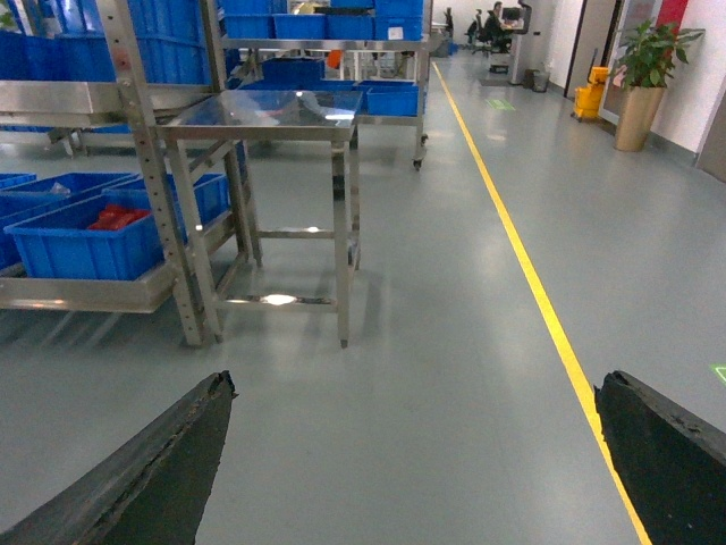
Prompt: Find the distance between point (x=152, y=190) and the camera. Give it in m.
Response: The depth is 1.310 m.

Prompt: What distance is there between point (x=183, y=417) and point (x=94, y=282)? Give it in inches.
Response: Around 58.5 in, point to point.

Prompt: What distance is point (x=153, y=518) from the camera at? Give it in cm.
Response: I'd say 7.0 cm.

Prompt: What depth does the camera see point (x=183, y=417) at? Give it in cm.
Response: That's 8.1 cm.

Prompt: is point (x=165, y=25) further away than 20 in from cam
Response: yep

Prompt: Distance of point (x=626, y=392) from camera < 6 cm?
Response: nope

